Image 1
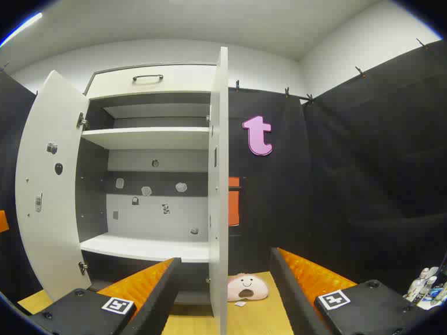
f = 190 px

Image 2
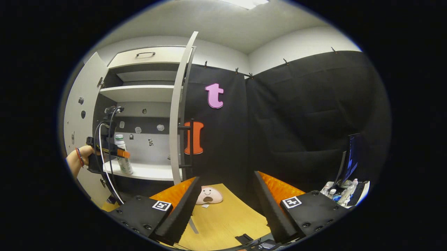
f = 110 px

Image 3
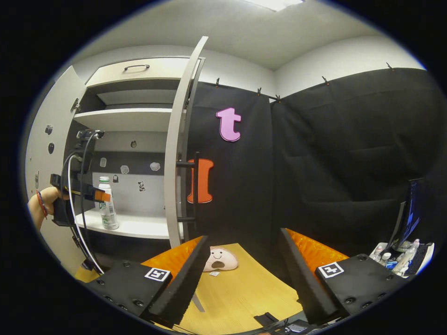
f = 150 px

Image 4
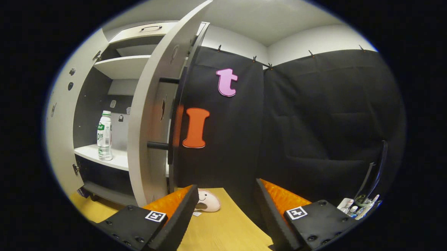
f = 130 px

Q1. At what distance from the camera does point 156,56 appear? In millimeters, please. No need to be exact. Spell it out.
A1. one hundred ten millimetres

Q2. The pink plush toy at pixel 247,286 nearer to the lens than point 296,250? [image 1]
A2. yes

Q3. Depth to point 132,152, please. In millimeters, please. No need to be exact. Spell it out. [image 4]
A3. ninety-eight millimetres

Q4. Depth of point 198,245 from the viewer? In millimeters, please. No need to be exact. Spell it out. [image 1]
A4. six hundred eighty-eight millimetres

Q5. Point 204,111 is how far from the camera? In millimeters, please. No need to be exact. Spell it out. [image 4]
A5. eight hundred thirty-five millimetres

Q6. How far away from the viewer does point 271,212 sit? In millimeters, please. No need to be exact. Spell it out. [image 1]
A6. one thousand sixty-six millimetres

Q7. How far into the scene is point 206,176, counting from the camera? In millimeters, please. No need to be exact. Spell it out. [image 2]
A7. nine hundred seventy-one millimetres

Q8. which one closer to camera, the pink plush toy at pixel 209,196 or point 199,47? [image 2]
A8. the pink plush toy at pixel 209,196

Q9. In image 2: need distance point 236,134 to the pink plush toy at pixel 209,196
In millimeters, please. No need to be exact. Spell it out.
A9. six hundred eighty-five millimetres

